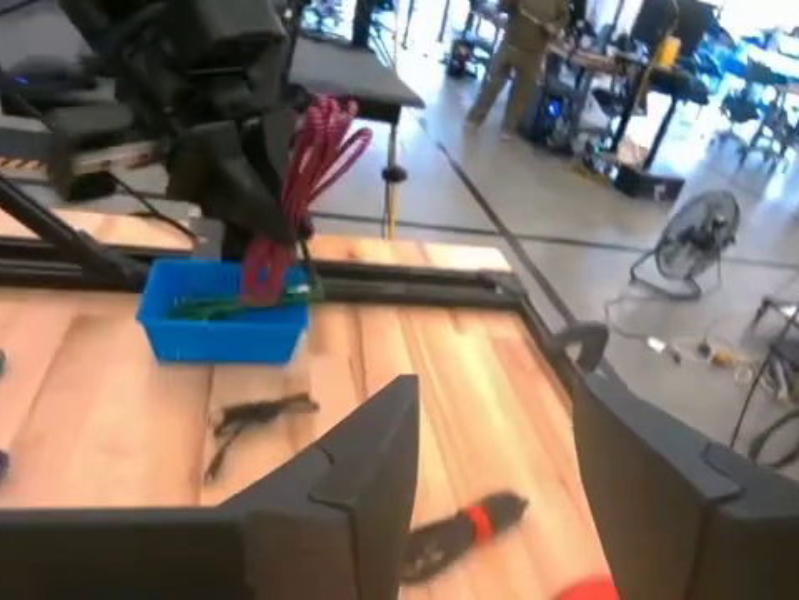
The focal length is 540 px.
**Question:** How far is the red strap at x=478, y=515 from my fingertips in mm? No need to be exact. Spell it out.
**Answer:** three hundred fifty-seven millimetres

